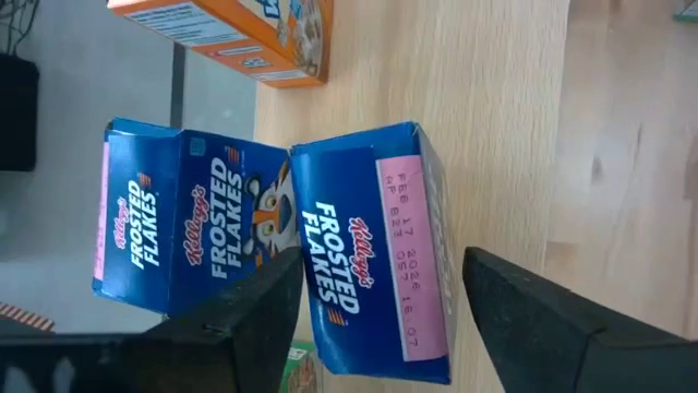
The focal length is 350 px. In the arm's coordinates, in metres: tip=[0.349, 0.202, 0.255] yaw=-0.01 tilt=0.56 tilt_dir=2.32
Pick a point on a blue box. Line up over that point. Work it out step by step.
Blue box: pixel (365, 277)
Going straight down, the gripper lands at: (384, 261)
Error right in the image ≈ -0.001 m
Error up in the image ≈ -0.003 m
Image right, in the arm's axes = (cos(yaw), sin(yaw)) = (cos(-0.01), sin(-0.01)) = (1.000, -0.010)
Image up, in the arm's axes = (-sin(yaw), cos(yaw)) = (0.010, 1.000)
Move = error right × image right + error up × image up = -0.001 × (1.000, -0.010) + (-0.003) × (0.010, 1.000) = (-0.001, -0.003) m
New position = tip + move = (0.349, 0.202) + (-0.001, -0.003) = (0.348, 0.199) m
Length of the move = √((-0.001)² + (-0.003)²) = 0.003 m
Lined up to begin with (within 0.02 m)? 0.003 < 0.02, so yes
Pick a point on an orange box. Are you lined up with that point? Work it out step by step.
Orange box: pixel (236, 39)
Going straight down, the gripper lands at: (384, 261)
Error right in the image ≈ -0.078 m
Error up in the image ≈ 0.096 m
Image right, in the arm's axes = (cos(yaw), sin(yaw)) = (cos(-0.01), sin(-0.01)) = (1.000, -0.010)
Image up, in the arm's axes = (-sin(yaw), cos(yaw)) = (0.010, 1.000)
Move = error right × image right + error up × image up = -0.078 × (1.000, -0.010) + 0.096 × (0.010, 1.000) = (-0.077, 0.097) m
New position = tip + move = (0.349, 0.202) + (-0.077, 0.097) = (0.272, 0.299) m
Length of the move = √((-0.077)² + 0.097²) = 0.124 m
Lined up (within 0.02 m)? 0.124 ≥ 0.02, so no
